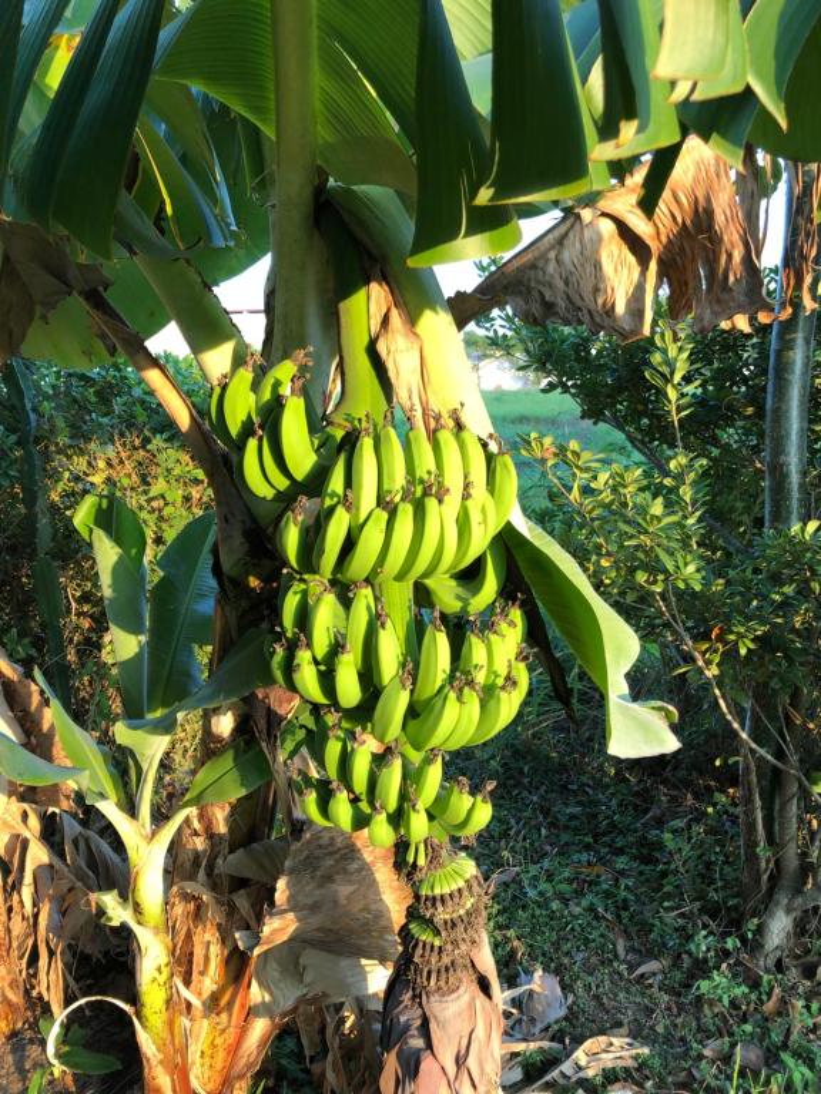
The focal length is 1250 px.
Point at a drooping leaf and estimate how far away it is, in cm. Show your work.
Position in the image: (593, 641)
Edges: (528, 522), (659, 752)
Apparent span = √((659 − 528)² + (752 − 522)²) = 265 px
Actual span ≈ 40.0 cm
Depth = focal length × actual span ÷ apparent span = 1250 × 40.0 ÷ 265 = 188.7 cm
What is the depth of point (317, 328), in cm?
202.6
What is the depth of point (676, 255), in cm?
207.8
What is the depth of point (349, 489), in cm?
181.0
